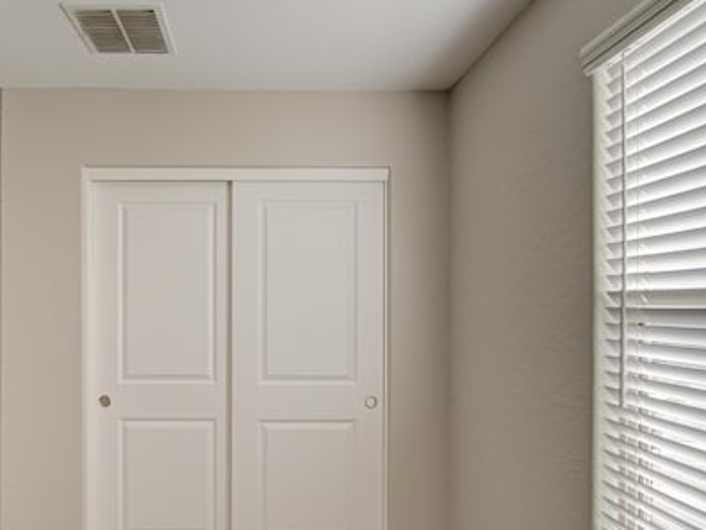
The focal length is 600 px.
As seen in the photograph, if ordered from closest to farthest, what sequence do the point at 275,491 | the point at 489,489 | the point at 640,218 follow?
the point at 640,218
the point at 489,489
the point at 275,491

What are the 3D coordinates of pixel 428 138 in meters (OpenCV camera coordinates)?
(0.37, -0.65, 3.19)

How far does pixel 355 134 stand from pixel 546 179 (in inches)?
48.5

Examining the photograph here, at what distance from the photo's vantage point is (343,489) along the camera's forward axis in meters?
3.10

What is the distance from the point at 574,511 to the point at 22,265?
2593 mm

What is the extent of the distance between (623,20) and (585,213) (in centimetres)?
53

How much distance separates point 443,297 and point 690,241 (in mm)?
1724

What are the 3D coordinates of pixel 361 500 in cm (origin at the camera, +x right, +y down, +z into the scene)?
(3, 120, 310)

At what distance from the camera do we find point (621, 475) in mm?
1706

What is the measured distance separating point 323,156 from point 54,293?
153 cm

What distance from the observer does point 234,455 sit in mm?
3022

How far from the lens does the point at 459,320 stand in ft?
9.89

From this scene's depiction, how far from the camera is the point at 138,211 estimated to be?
9.90ft

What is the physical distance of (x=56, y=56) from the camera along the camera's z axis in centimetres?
250

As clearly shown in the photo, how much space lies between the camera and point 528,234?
2.28 m

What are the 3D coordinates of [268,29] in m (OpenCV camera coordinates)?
(-0.34, -0.93, 2.36)

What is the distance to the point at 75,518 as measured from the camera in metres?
2.82

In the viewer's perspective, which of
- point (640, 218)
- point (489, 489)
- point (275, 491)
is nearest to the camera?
point (640, 218)

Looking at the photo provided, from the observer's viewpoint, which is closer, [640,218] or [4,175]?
[640,218]

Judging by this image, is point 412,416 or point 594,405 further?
point 412,416

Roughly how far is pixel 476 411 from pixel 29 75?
8.51 feet

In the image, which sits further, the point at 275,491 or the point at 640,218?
the point at 275,491

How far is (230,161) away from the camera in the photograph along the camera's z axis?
304 cm
